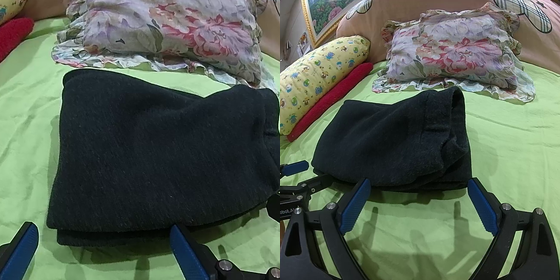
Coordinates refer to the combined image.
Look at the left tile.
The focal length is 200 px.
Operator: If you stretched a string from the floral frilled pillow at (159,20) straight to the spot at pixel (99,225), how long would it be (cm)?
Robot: Approx. 33cm
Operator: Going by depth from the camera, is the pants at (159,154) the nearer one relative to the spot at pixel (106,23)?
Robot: Yes
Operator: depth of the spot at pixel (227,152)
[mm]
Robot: Approx. 151mm
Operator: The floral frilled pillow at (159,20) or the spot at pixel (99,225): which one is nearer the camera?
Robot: The spot at pixel (99,225)
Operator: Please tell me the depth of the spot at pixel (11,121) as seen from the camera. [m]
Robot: Approx. 0.20m
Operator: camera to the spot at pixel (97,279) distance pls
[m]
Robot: Approx. 0.12m
